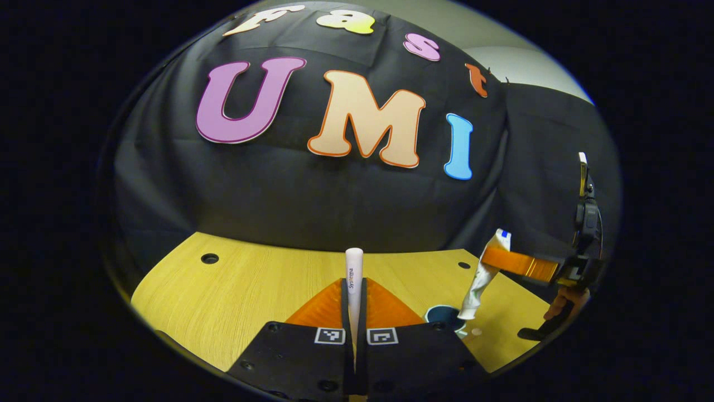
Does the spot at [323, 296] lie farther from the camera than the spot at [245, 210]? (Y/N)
N.
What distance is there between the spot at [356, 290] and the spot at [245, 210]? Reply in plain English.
The 3D distance between the spot at [356, 290] and the spot at [245, 210] comes to 0.467 meters.
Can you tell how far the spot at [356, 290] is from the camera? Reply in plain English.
The spot at [356, 290] lies at roughly 0.120 meters from the camera.
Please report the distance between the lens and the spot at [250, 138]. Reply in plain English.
The spot at [250, 138] lies at roughly 0.381 meters from the camera.
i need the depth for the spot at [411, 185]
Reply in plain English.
The scene depth at the spot at [411, 185] is 0.561 meters.
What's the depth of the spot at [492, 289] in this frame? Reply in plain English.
The spot at [492, 289] sits 0.390 meters from the camera.
